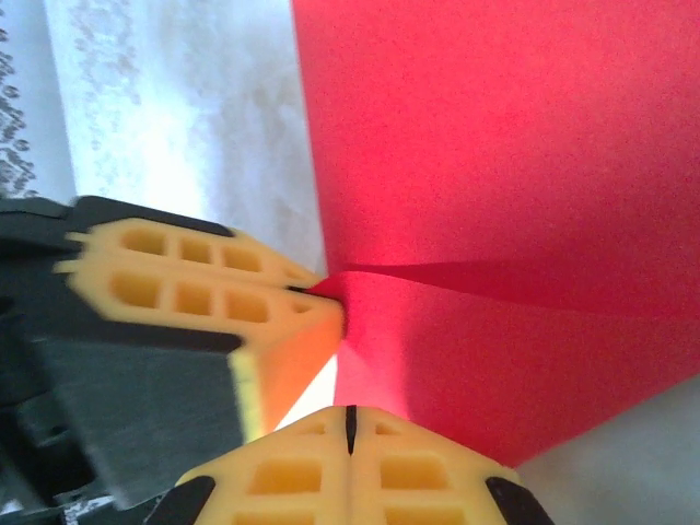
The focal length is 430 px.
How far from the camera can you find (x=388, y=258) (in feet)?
0.338

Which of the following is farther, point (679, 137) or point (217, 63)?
point (217, 63)

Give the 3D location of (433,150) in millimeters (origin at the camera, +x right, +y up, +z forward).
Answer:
(17, 24, 87)

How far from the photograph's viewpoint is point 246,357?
0.085 metres

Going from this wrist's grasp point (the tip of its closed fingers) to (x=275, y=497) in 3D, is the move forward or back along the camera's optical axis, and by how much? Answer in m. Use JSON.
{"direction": "back", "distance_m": 0.035}

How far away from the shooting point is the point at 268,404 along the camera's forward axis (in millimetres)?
97

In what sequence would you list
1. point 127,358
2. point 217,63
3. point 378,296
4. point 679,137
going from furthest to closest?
1. point 217,63
2. point 378,296
3. point 127,358
4. point 679,137

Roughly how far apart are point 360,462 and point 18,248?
0.264ft

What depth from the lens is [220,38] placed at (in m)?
0.152

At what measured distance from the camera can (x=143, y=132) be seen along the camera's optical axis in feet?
0.806

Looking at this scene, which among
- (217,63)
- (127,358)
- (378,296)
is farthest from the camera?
(217,63)

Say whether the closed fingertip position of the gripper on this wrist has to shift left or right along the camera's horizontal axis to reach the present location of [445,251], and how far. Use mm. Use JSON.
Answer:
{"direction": "right", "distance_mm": 19}

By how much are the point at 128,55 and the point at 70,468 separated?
22.8 cm

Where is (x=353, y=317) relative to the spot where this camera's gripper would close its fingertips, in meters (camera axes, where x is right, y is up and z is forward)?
(0.000, 0.022, 0.022)

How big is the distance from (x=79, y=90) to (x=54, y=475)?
15.12 inches

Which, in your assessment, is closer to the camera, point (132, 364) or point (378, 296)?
point (132, 364)

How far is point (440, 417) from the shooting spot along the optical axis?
9.6 centimetres

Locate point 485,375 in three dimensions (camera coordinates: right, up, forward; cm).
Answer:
(2.7, -2.1, 8.4)

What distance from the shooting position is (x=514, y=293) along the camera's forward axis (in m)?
0.077

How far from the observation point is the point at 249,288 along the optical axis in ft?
0.340

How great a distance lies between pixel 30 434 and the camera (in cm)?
9.4

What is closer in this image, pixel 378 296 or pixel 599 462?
pixel 599 462

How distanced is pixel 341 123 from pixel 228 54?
70 millimetres

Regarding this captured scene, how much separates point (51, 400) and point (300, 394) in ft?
0.175

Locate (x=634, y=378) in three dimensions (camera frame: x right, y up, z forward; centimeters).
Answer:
(4.3, -1.7, 6.4)

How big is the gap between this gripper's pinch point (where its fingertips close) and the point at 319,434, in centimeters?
1.6

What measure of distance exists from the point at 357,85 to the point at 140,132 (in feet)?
0.652
